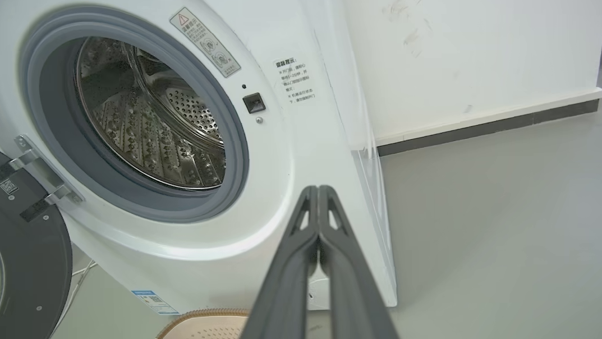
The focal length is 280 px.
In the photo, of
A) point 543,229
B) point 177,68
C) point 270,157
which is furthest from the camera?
point 543,229

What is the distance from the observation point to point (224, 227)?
0.49 metres

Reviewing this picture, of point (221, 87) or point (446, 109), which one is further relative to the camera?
point (446, 109)

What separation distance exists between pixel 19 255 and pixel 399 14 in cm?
96.7

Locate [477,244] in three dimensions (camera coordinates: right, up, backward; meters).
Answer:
(0.395, -0.169, -0.588)

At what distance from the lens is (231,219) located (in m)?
0.48

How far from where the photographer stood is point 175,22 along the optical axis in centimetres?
30.6

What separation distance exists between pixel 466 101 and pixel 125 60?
3.159 feet

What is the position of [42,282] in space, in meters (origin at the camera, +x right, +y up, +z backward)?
(-0.433, -0.189, -0.455)

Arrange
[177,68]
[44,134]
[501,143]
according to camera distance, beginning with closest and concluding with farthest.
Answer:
[177,68] → [44,134] → [501,143]

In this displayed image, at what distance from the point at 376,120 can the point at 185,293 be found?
74.9 cm

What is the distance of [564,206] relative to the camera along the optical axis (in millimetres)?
579

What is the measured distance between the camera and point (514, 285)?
19.29 inches

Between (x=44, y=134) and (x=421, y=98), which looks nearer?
(x=44, y=134)

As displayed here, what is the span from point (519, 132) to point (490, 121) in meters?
0.10

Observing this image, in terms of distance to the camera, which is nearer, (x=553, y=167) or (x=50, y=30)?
(x=50, y=30)

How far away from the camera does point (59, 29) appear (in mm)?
331

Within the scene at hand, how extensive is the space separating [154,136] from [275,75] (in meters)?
0.56

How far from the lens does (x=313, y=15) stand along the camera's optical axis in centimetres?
27.9

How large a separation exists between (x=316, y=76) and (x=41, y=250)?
0.53m

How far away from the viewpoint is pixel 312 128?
1.077 ft

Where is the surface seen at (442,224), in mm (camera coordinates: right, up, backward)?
(355, -138, -673)

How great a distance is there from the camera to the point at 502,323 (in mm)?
449
